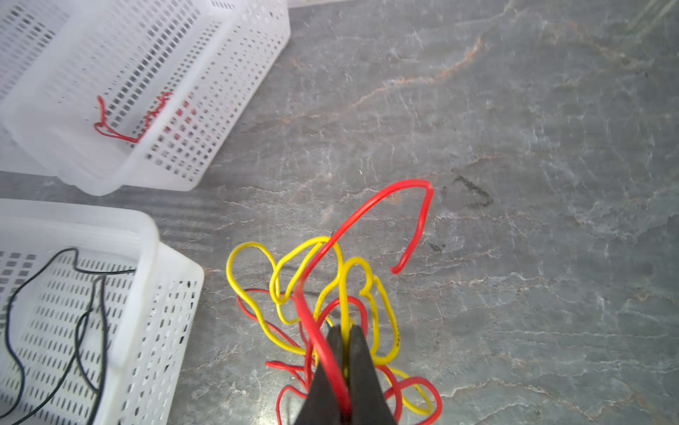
In camera coordinates, the spot at pixel column 494, row 30 has a depth of 30 cm.
Looking through the camera, the tabletop at column 515, row 110 is about 26 cm away.
From the viewpoint of this photo, the spot at pixel column 323, row 154 is 30 cm away.
The scene depth at the spot at pixel column 396, row 232 is 25 cm.
The distance of the tabletop at column 515, row 110 from the spot at pixel column 396, row 232 is about 18 cm.
The spot at pixel column 479, row 404 is at a depth of 20 cm.
The real-world distance between the spot at pixel column 494, row 30 and the spot at pixel column 479, row 404 is approximately 38 cm.
